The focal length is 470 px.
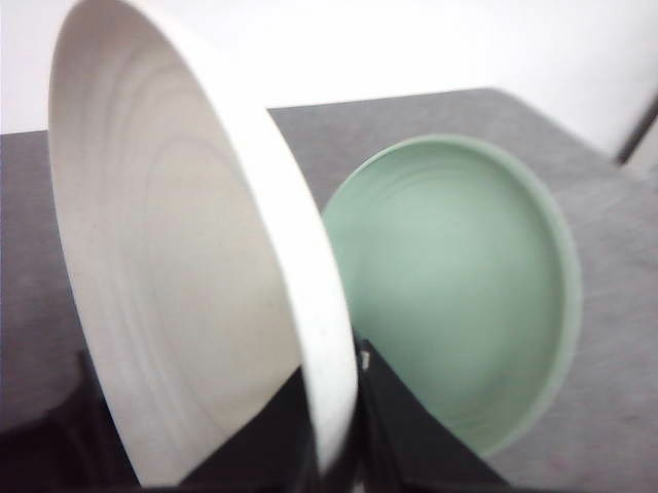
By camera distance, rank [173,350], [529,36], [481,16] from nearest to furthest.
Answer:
[173,350], [481,16], [529,36]

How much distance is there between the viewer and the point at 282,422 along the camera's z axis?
85mm

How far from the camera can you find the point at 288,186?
90 mm

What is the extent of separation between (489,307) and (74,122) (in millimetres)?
237

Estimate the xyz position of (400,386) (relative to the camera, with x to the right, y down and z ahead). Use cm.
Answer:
(1.3, 3.1, 10.1)

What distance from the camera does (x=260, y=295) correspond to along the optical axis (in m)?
0.158

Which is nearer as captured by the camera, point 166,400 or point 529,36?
point 166,400

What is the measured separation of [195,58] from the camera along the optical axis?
0.092 m

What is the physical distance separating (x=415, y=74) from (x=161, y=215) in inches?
25.36

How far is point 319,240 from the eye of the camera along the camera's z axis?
9.2 centimetres

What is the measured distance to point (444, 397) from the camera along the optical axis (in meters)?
0.295

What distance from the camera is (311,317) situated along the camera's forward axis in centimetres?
8.5

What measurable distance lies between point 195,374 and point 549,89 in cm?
93.9

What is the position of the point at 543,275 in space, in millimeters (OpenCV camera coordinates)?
(111, 17, 259)

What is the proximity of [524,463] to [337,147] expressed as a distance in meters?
0.431

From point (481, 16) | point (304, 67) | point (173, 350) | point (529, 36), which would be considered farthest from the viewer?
point (529, 36)

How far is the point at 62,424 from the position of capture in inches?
11.33

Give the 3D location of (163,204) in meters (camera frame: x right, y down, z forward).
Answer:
(-0.072, -0.017, 0.189)

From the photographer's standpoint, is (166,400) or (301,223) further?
(166,400)

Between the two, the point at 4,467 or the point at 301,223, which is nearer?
the point at 301,223

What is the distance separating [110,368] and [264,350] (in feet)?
0.382

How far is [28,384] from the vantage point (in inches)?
12.40

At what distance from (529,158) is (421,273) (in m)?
0.474
